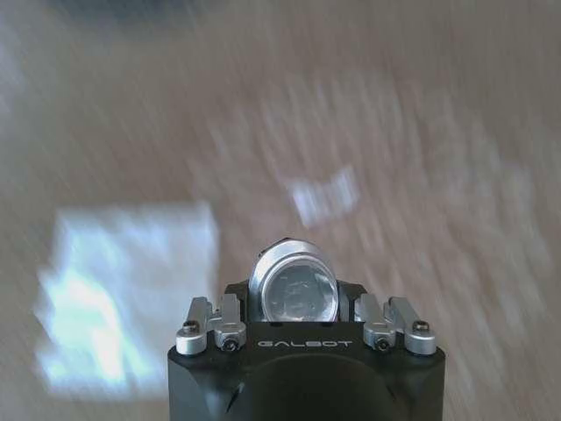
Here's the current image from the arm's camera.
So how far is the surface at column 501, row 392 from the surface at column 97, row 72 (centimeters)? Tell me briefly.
They're about 56.4 cm apart.

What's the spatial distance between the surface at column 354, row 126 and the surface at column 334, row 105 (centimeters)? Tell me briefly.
roughly 3.4 cm

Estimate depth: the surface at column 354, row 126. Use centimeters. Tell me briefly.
It's roughly 38.2 cm from the lens.

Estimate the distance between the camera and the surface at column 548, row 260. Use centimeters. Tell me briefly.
35.3 cm, roughly.

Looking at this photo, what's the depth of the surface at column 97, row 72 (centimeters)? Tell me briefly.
41.3 cm or so.

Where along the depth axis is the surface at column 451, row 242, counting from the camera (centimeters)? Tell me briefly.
About 35.3 cm.

